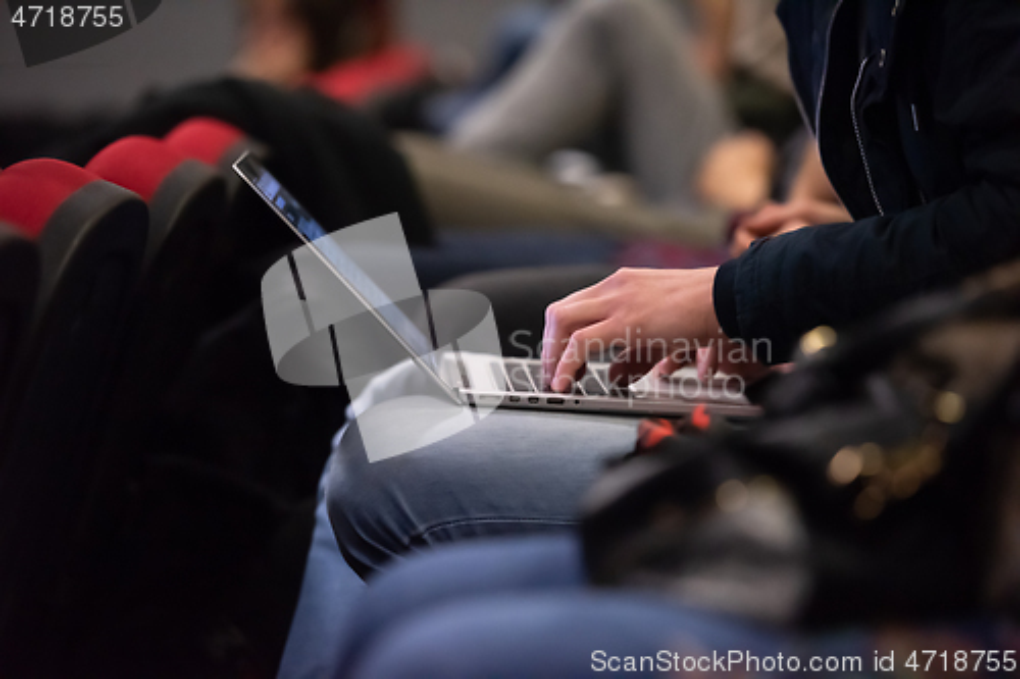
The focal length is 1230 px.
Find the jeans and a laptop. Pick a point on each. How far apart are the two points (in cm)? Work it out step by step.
Jeans: pixel (466, 480), depth ≈ 85.0 cm
Laptop: pixel (494, 370), depth ≈ 96.6 cm
Difference across the image ≈ 7.5 cm
Depth difference = 96.6 − 85.0 = 11.6 cm
Total distance = √(difference across the image² + depth difference²) = √(7.5² + 11.6²) = 13.8 cm
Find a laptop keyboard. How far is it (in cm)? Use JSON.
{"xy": [535, 378], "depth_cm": 91.5}
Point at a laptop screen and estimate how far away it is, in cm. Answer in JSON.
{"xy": [335, 257], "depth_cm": 93.5}
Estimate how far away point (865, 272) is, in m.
0.823
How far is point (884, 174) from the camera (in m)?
0.902
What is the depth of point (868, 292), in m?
0.824
